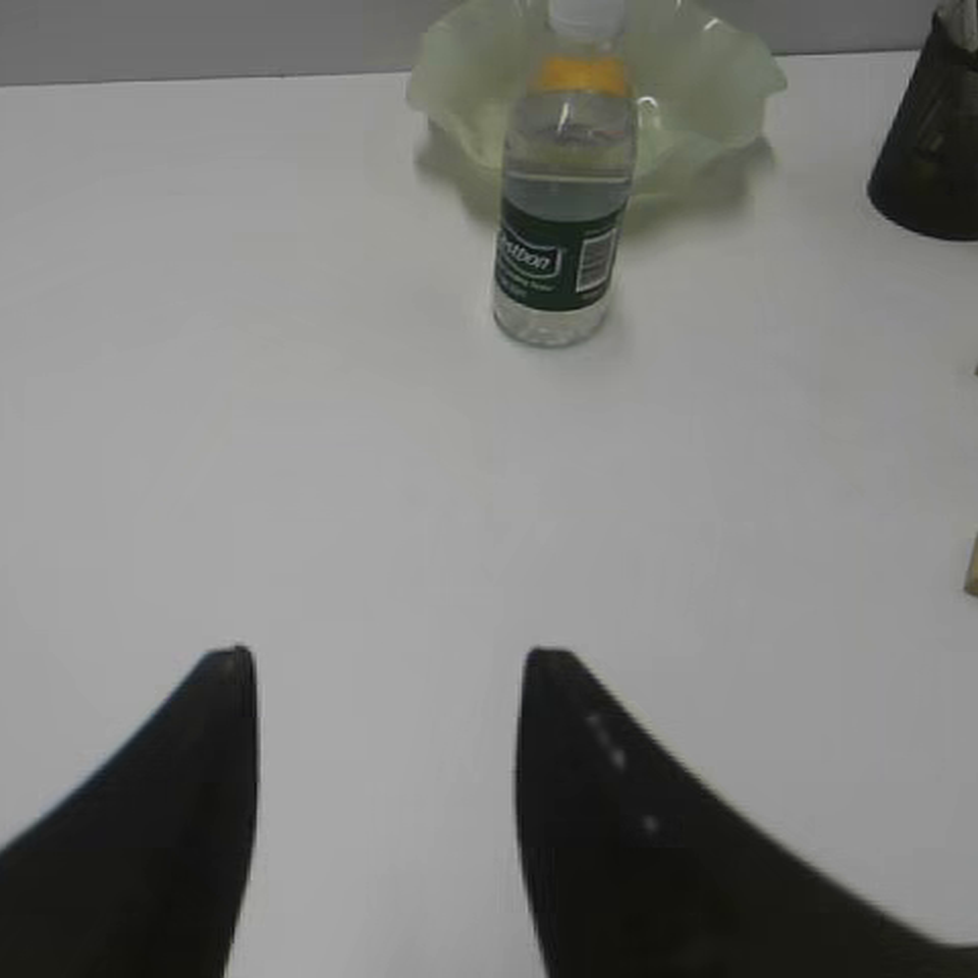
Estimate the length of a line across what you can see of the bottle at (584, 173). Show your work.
True size ≈ 5.7 cm
Edges: (502, 166), (632, 178)
Size in the image = √((632 - 502)² + (178 - 166)²) = 131 px
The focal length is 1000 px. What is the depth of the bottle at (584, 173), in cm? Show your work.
Depth = focal length × true size / size in the image = 1000 × 5.7 / 131 = 43.5 cm
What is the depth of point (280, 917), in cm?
32.5
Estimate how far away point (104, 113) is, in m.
0.664
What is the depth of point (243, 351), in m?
0.507
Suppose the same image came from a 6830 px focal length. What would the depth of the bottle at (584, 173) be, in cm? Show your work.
Depth = focal length × true size / size in the image = 6830 × 5.7 / 131 = 297.2 cm
